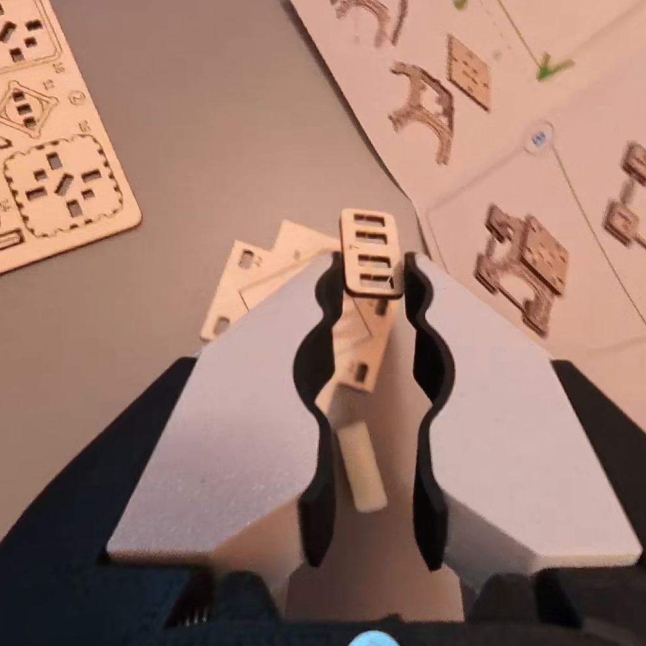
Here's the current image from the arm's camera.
Q: Which of these two is further from the camera: the surface at (x=643, y=559), the surface at (x=328, y=6)?
A: The surface at (x=328, y=6)
Q: camera distance: the surface at (x=18, y=12) less than the surface at (x=462, y=523)? True or false?
A: False
Q: Which object has the greater depth, the surface at (x=435, y=221) or the surface at (x=516, y=405)?
A: The surface at (x=435, y=221)
Q: Depth reading at the surface at (x=161, y=575)?
A: 6.4 centimeters
